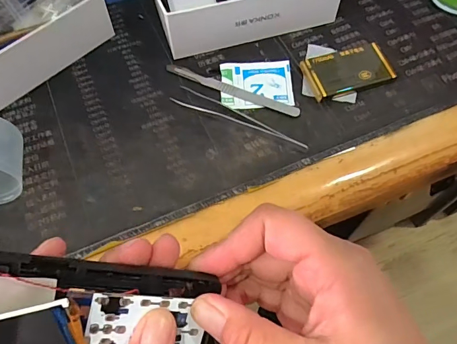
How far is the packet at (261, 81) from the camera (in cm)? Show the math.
Opposite edges: (220, 94), (293, 91)
Actual span across the view: about 6.8 cm
Apparent span = sqrt((293 - 220)^2 + (94 - 91)^2) = 73 px
Focal length: about 400 px
Depth = focal length * actual span / apparent span = 400 * 6.8 / 73 = 37.3 cm
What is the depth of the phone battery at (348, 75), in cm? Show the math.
Opposite edges: (306, 82), (384, 57)
Actual span across the view: about 7.8 cm
Apparent span = sqrt((384 - 306)^2 + (82 - 57)^2) = 82 px
Depth = focal length * actual span / apparent span = 400 * 7.8 / 82 = 38.0 cm
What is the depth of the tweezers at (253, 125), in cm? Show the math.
Opposite edges: (170, 97), (308, 148)
Actual span across the view: about 13.1 cm
Apparent span = sqrt((308 - 170)^2 + (148 - 97)^2) = 147 px
Depth = focal length * actual span / apparent span = 400 * 13.1 / 147 = 35.6 cm
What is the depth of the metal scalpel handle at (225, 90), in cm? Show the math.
Opposite edges: (166, 67), (300, 114)
Actual span across the view: about 13.2 cm
Apparent span = sqrt((300 - 166)^2 + (114 - 67)^2) = 142 px
Depth = focal length * actual span / apparent span = 400 * 13.2 / 142 = 37.2 cm
